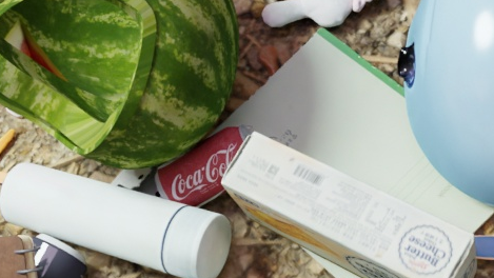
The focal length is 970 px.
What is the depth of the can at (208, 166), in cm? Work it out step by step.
Edge pixels: (157, 192), (250, 133)
Actual span ≈ 10.5 cm
Span in the image = √((250 − 157)² + (192 − 133)²) = 110 px
Depth = focal length × actual span ÷ span in the image = 970 × 10.5 ÷ 110 = 92.6 cm
